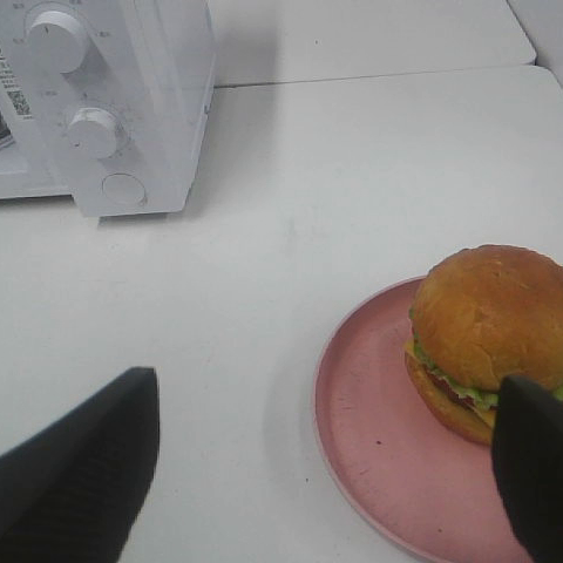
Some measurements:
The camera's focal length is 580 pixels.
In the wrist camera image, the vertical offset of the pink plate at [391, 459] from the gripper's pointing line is 17.4 centimeters down.
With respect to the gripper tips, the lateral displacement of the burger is 9.6 centimeters right.
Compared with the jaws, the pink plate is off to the right.
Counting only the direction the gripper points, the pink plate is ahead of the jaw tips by 19.6 centimeters.
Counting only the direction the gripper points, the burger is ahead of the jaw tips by 17.9 centimeters.
